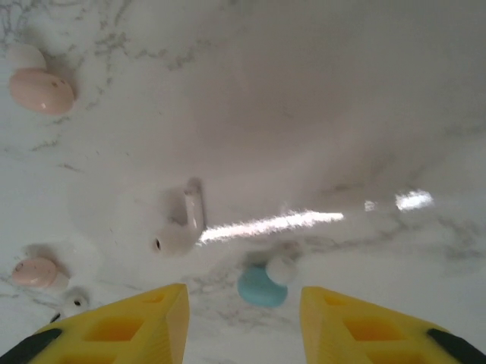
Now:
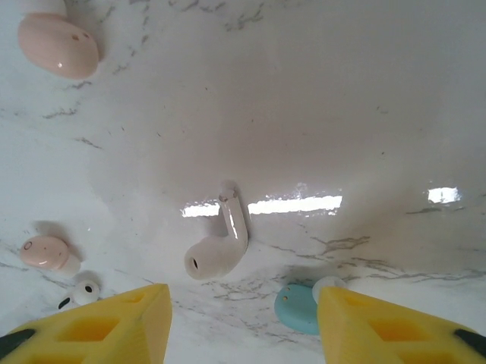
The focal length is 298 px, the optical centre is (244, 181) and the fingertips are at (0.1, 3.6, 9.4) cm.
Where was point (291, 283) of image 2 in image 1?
[250, 267]
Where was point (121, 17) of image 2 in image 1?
[90, 66]
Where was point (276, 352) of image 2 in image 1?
[249, 338]
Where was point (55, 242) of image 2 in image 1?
[43, 261]
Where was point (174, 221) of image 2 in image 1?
[148, 225]
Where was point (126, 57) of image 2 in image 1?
[96, 95]
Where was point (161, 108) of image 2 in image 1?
[127, 132]
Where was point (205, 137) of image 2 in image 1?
[165, 149]
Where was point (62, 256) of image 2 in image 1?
[51, 273]
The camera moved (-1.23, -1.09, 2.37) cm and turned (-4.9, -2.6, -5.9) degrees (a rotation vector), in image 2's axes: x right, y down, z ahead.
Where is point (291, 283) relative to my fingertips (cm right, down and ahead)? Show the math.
In image 1: (250, 267)
Lens distortion: small
Corrected for the turn = (250, 267) rotated by (4.9, 2.6, 5.9) degrees = (256, 241)
Parallax in y = 241 - 283 = -42 px
Pixels from centre = 241 - 181 = 60 px
Depth = (focal length * move down - pixels from centre * move ahead) / parallax = (298 * (-1.09) - 60 * 2.37) / (-42) = (-324.82 - 142.2) / (-42) = -467.02 / (-42) = 11.1 cm
Right of the camera = (x - centre x) * depth / focal length = (291 - 244) * 11.1 / 298 = 1.8 cm
Down from the camera = (y - centre y) * depth / focal length = (283 - 181) * 11.1 / 298 = 3.8 cm
Offset = (right, down, depth) - fingertips = (1.8, 3.8, 11.1) - (0.1, 3.6, 9.4) = (1.7, 0.2, 1.7) cm
Between the fingers? maybe
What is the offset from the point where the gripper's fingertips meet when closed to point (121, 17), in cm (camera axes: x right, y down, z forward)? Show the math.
In image 1: (90, 66)
Lens distortion: small
Corrected for the turn = (90, 66) rotated by (4.9, 2.6, 5.9) degrees = (115, 23)
Parallax in x = 115 - 121 = -6 px, too small to triangulate
Depth by eye ≈ 8.3 cm
Right of the camera = (x - centre x) * depth / focal length = (121 - 244) * 8.3 / 298 = -3.4 cm
Down from the camera = (y - centre y) * depth / focal length = (17 - 181) * 8.3 / 298 = -4.6 cm
Offset = (right, down, depth) - fingertips = (-3.4, -4.6, 8.3) - (0.1, 3.6, 9.4) = (-3.5, -8.2, -1.1) cm
Between the fingers? no
